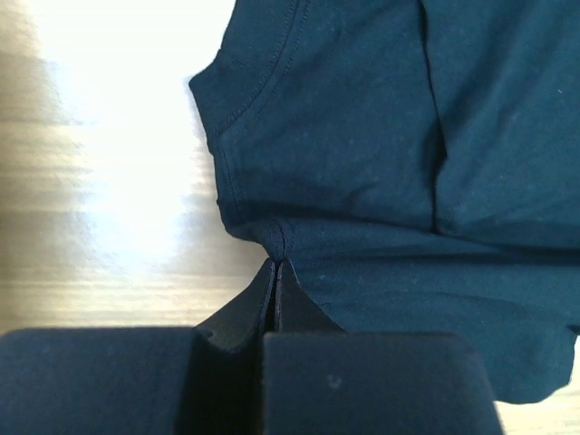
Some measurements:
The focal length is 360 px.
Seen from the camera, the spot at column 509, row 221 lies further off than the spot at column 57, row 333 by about 7 in.
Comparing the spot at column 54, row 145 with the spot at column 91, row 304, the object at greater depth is the spot at column 91, row 304.
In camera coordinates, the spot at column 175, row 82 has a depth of 6 in.
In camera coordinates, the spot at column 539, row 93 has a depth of 7 in.
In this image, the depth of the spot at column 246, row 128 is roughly 7 in.
